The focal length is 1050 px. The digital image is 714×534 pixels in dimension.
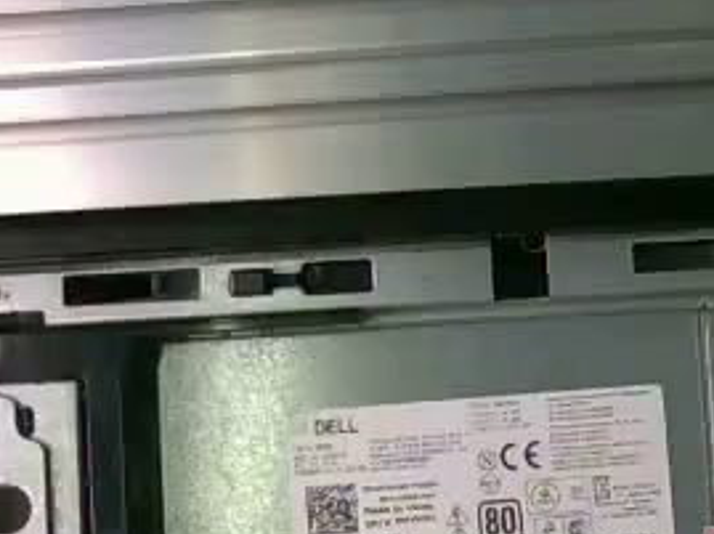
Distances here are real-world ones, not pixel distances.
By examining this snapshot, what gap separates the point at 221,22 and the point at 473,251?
22.5cm

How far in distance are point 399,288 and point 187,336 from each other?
0.149ft

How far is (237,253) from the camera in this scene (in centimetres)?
21.4

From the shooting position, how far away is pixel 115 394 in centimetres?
21.6

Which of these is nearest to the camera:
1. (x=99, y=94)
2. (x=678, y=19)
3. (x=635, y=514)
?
(x=635, y=514)

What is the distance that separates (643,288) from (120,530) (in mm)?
113

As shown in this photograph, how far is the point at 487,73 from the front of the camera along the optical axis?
38.7cm

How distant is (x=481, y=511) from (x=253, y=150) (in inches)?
8.49

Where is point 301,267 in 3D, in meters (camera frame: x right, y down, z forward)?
(-0.010, 0.000, 0.213)

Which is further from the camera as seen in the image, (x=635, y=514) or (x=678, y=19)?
(x=678, y=19)

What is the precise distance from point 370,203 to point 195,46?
0.213 m

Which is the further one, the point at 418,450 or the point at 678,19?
the point at 678,19

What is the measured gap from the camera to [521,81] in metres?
0.385

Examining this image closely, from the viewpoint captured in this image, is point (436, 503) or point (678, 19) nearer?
point (436, 503)

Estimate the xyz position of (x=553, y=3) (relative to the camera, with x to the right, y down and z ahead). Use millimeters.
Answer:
(72, -96, 387)

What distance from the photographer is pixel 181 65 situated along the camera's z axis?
404mm

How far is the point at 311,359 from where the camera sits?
0.219 m

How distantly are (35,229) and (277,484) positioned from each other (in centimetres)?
6.8

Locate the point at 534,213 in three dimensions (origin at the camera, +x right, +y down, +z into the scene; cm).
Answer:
(3.5, -1.0, 20.6)

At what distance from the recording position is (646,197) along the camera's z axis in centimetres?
20.4

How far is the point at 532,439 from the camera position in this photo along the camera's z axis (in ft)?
0.690

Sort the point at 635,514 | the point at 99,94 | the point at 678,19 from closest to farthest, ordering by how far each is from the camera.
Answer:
the point at 635,514, the point at 678,19, the point at 99,94

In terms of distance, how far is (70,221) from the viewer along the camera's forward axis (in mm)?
220
